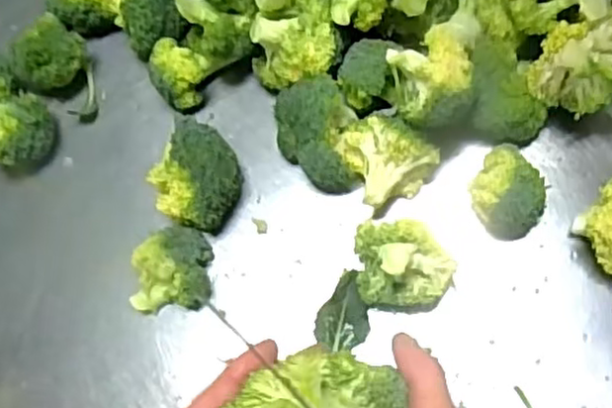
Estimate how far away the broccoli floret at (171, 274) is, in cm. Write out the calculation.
Opposite edges: (171, 225), (171, 304)
Actual size ≈ 5.1 cm
Apparent size = 304 - 225 = 79 px
Focal length ≈ 700 px
Distance = focal length · actual size / apparent size = 700 · 5.1 / 79 = 45.2 cm
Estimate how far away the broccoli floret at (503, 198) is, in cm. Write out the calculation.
Opposite edges: (507, 144), (507, 240)
Actual size ≈ 6.3 cm
Apparent size = 240 - 144 = 96 px
Distance = focal length · actual size / apparent size = 700 · 6.3 / 96 = 45.9 cm
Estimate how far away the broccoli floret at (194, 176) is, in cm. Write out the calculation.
Opposite edges: (217, 130), (169, 218)
Actual size ≈ 6.6 cm
Apparent size = √((217 - 169)² + (218 - 130)²) = 100 px
Distance = focal length · actual size / apparent size = 700 · 6.6 / 100 = 46.2 cm
